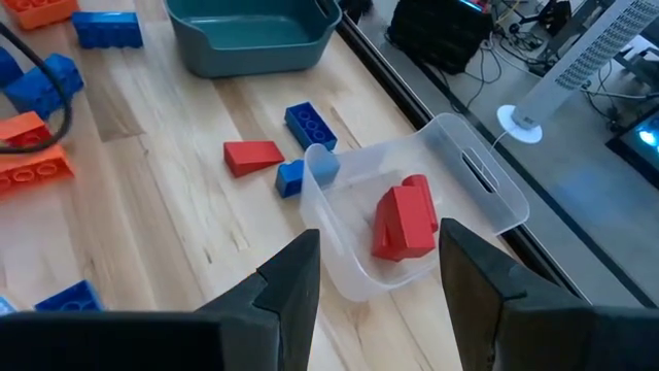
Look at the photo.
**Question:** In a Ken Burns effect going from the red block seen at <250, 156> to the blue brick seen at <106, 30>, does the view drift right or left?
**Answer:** left

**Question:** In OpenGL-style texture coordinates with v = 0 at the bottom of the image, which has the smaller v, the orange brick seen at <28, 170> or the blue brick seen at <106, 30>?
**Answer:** the orange brick

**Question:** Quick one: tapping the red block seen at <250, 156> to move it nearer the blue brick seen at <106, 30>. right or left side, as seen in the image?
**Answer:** right

